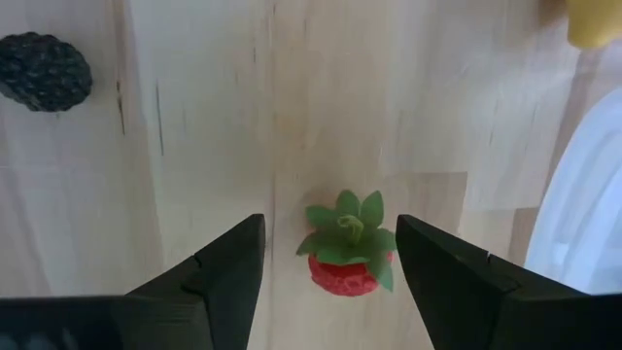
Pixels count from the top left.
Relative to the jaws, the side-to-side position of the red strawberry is 0.3 cm right.
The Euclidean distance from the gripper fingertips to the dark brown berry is 10.0 cm.
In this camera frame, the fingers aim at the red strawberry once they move down.
